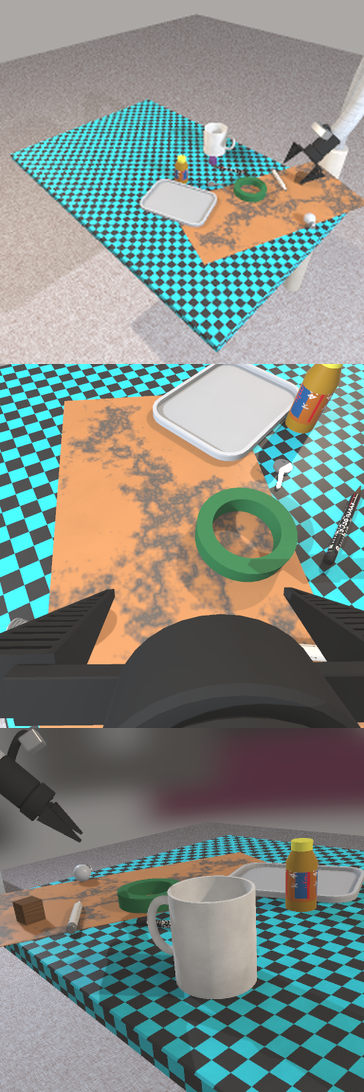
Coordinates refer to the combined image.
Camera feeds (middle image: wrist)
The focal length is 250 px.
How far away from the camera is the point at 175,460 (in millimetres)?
347

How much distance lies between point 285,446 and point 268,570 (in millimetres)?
222

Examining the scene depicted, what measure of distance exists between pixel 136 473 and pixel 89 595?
170 mm

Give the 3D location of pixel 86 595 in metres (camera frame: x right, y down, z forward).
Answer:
(-0.098, 0.050, 0.254)

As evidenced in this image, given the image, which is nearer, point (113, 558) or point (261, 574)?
point (261, 574)

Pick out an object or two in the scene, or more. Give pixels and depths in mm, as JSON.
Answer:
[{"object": "key", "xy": [281, 470], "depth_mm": 344}, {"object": "tray", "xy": [226, 409], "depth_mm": 400}, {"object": "pen", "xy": [342, 528], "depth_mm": 294}, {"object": "bottle", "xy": [313, 396], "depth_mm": 339}]

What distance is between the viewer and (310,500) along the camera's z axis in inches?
12.82

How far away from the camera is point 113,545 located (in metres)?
0.282

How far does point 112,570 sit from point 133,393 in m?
0.318

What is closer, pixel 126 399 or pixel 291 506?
pixel 291 506

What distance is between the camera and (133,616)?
24.7cm

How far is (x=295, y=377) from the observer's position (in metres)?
0.458

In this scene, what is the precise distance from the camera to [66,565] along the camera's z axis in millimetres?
268

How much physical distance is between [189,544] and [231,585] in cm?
6.5

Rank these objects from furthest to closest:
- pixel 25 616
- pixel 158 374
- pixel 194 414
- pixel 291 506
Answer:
1. pixel 158 374
2. pixel 194 414
3. pixel 291 506
4. pixel 25 616

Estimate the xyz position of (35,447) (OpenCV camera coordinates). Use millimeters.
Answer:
(-206, -138, 349)

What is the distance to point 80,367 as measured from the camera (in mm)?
445

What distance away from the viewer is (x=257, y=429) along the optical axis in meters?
0.381
